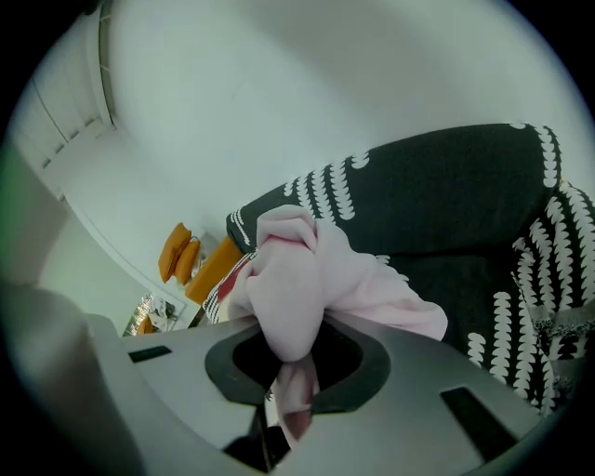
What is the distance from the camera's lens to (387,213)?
12.55 inches

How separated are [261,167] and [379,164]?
16.83 inches

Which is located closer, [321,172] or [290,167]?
[321,172]

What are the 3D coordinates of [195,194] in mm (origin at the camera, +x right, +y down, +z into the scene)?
(-859, -358, 983)

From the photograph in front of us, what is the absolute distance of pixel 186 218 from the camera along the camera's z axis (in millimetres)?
1479

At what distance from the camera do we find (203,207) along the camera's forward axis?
108.7 centimetres

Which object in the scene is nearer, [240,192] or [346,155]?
[346,155]

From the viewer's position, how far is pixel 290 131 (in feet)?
1.17

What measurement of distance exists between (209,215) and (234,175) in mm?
729

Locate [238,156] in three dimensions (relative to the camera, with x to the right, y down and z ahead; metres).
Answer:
(-0.258, -0.345, 0.520)

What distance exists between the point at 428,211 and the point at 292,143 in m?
0.41

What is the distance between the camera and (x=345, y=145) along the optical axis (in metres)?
0.32

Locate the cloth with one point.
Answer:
(311, 264)

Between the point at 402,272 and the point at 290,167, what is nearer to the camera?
the point at 402,272

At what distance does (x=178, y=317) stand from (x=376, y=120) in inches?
91.73

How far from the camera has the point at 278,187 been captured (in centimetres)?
54.7

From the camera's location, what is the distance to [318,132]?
0.33 m

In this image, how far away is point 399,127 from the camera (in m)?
0.23
